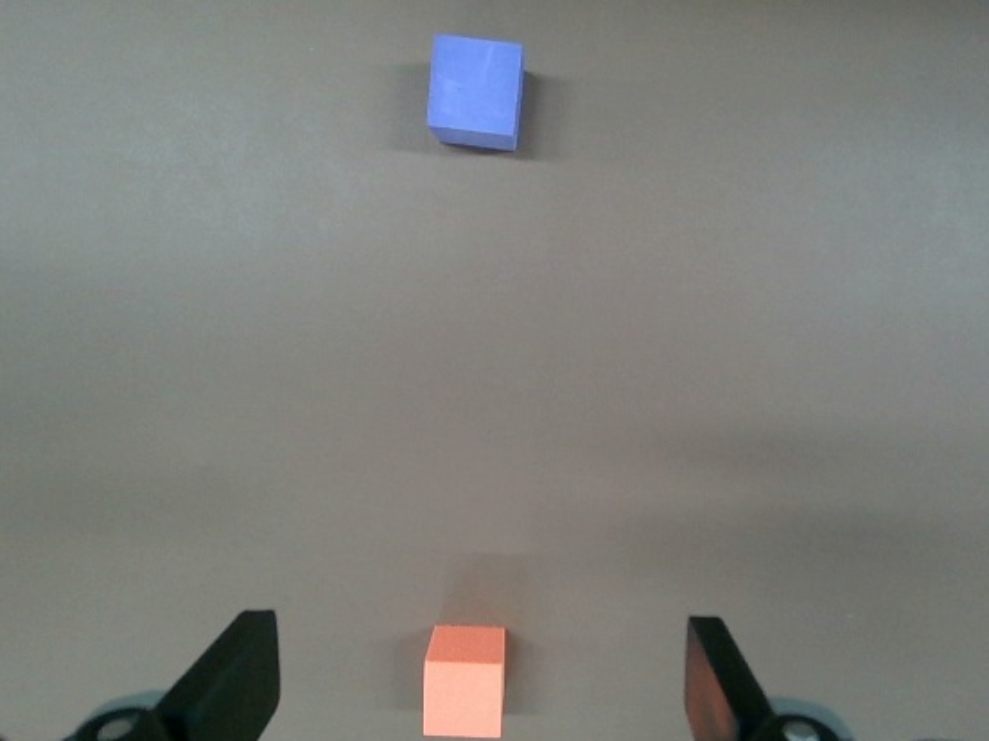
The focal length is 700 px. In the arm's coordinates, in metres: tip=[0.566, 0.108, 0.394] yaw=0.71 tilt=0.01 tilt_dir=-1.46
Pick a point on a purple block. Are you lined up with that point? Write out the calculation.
Purple block: at (478, 92)
Going straight down, the gripper lands at: (518, 390)
Offset right in the picture ≈ -0.023 m
Offset up in the picture ≈ 0.211 m
Picture right, in the arm's axes = (cos(yaw), sin(yaw)) = (cos(0.71), sin(0.71)) = (0.758, 0.652)
Picture up, in the arm's axes = (-sin(yaw), cos(yaw)) = (-0.652, 0.758)
Move = offset right × picture right + offset up × picture up = -0.023 × (0.758, 0.652) + 0.211 × (-0.652, 0.758) = (-0.155, 0.145) m
New position = tip + move = (0.566, 0.108) + (-0.155, 0.145) = (0.411, 0.253) m
Distance to move = √((-0.155)² + 0.145²) = 0.212 m
Lined up (within 0.02 m)? 0.212 ≥ 0.02, so no
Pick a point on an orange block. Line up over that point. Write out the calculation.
Orange block: at (467, 679)
Going straight down, the gripper lands at: (518, 390)
Offset right in the picture ≈ -0.040 m
Offset up in the picture ≈ -0.217 m
Picture right, in the arm's axes = (cos(yaw), sin(yaw)) = (cos(0.71), sin(0.71)) = (0.758, 0.652)
Picture up, in the arm's axes = (-sin(yaw), cos(yaw)) = (-0.652, 0.758)
Move = offset right × picture right + offset up × picture up = -0.040 × (0.758, 0.652) + (-0.217) × (-0.652, 0.758) = (0.111, -0.191) m
New position = tip + move = (0.566, 0.108) + (0.111, -0.191) = (0.677, -0.083) m
Distance to move = √(0.111² + (-0.191)²) = 0.221 m
Lined up already (within 0.02 m)? 0.221 ≥ 0.02, so no
